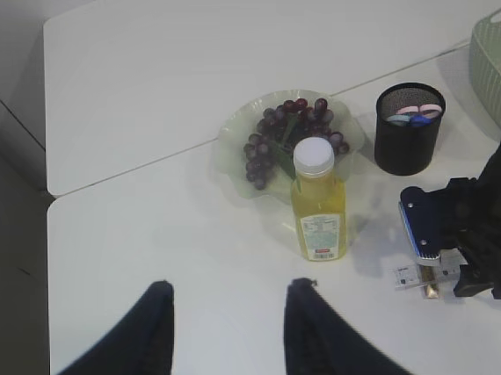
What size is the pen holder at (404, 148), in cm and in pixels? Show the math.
Real size ≈ 12.6 cm
Edges: (407, 174), (411, 82)
Apparent size = √((411 − 407)² + (174 − 82)²) = 92 px
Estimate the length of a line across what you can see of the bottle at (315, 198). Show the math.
Real size ≈ 5.7 cm
Edges: (292, 199), (345, 198)
Apparent size = √((345 − 292)² + (199 − 198)²) = 53 px
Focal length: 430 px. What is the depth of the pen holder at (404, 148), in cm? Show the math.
Distance = focal length × real size ÷ apparent size = 430 × 12.6 ÷ 92 = 58.9 cm
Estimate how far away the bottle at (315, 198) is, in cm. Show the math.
Distance = focal length × real size ÷ apparent size = 430 × 5.7 ÷ 53 = 46.2 cm
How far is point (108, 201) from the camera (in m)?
0.732
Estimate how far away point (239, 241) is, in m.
0.630
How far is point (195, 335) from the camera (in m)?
0.569
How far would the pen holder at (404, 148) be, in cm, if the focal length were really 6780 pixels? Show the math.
Distance = focal length × real size ÷ apparent size = 6780 × 12.6 ÷ 92 = 928.6 cm
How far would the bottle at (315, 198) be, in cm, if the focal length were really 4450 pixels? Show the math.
Distance = focal length × real size ÷ apparent size = 4450 × 5.7 ÷ 53 = 478.6 cm
